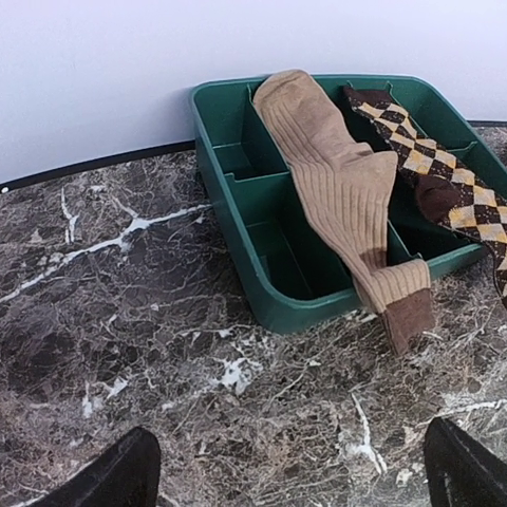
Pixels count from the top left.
Hand placement for shoving the sock at pixel 343,182 away from the gripper: right or left side of it, from the camera's view?
Options: left | right
Answer: left
Placing a thin print of this photo face up on a lightbox and looking down, which side would the sock at pixel 343,182 appear on: left or right?
Options: left | right
Answer: right
